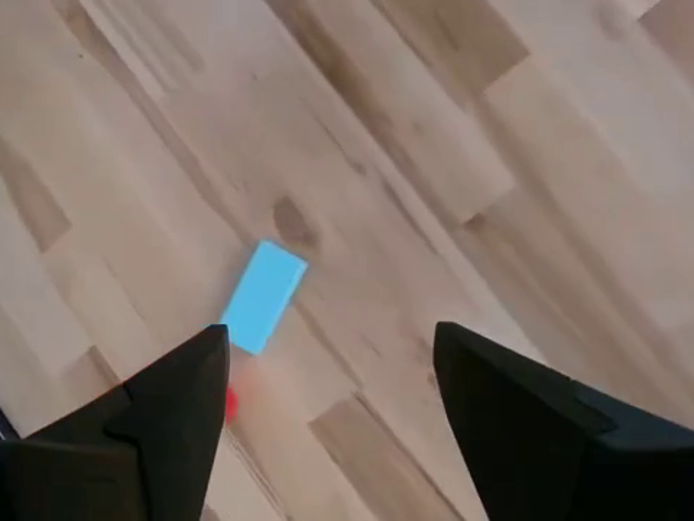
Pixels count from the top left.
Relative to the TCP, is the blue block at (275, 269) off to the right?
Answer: No.
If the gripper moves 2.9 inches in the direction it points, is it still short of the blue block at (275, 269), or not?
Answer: Yes.
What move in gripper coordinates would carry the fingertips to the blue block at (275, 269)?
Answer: 0.8 inches left, 1.7 inches down, 6.1 inches forward.
